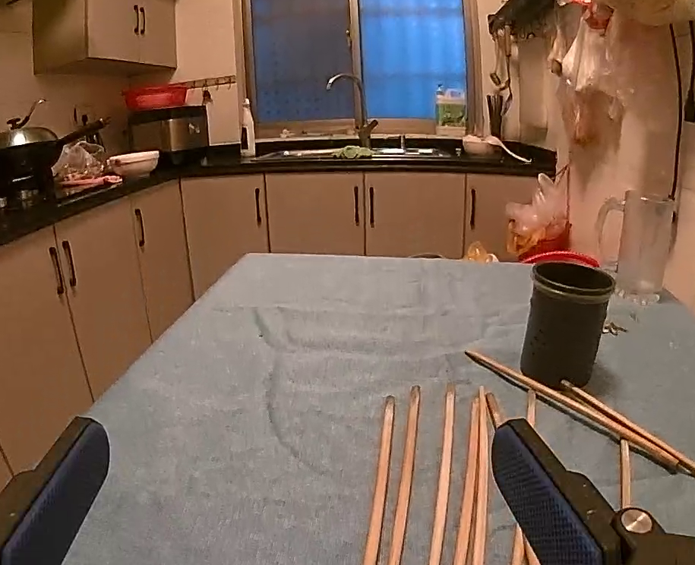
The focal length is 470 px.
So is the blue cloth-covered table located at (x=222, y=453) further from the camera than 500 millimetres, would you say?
No.
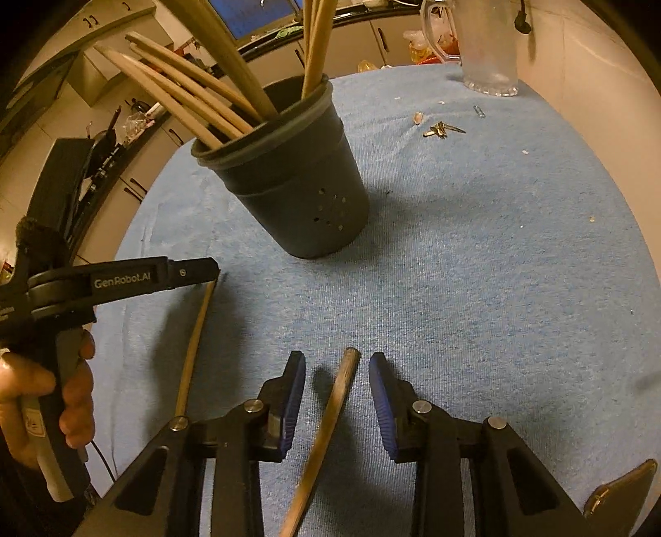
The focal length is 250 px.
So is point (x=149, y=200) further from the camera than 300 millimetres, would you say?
Yes.
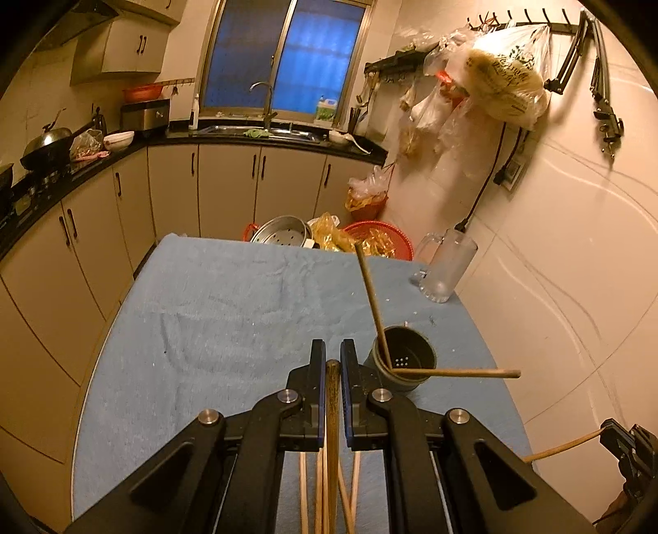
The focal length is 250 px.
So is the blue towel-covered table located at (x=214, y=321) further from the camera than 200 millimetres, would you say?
Yes.
